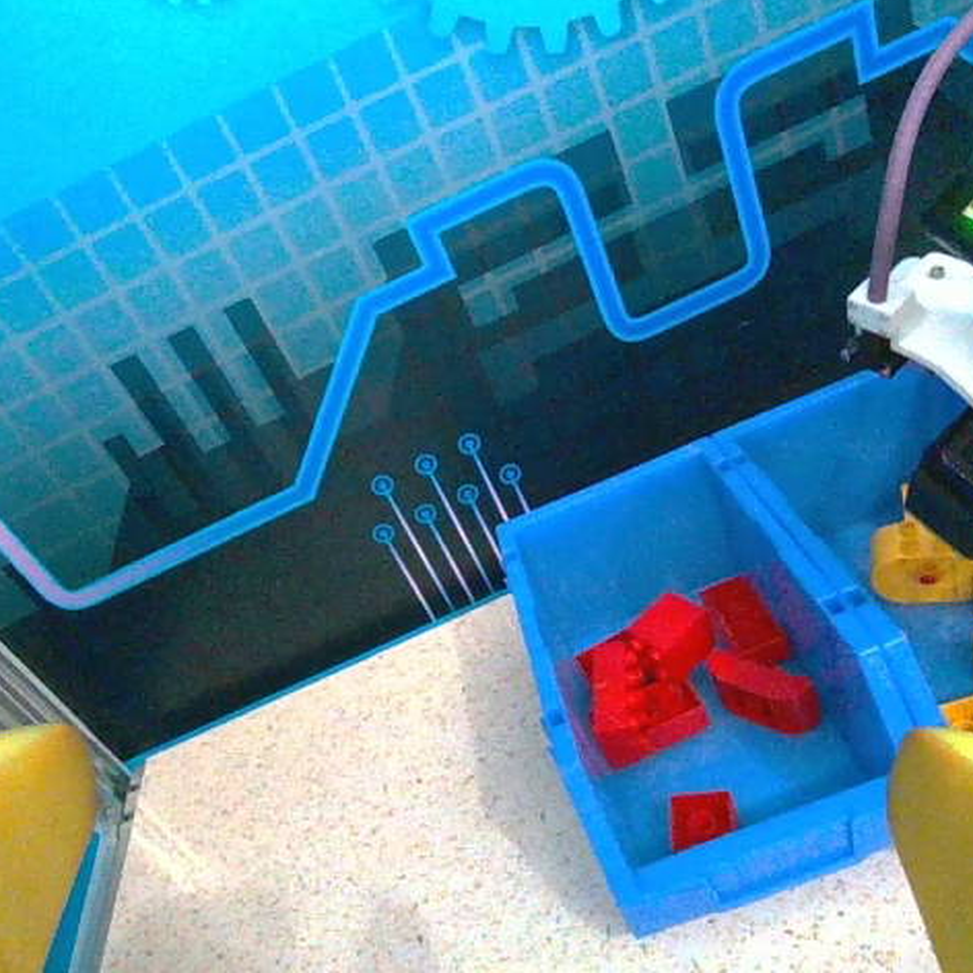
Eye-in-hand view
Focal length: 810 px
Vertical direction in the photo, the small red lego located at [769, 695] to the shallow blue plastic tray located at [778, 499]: up.
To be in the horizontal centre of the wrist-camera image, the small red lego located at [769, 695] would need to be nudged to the left.
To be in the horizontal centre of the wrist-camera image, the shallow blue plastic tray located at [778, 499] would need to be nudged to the left.
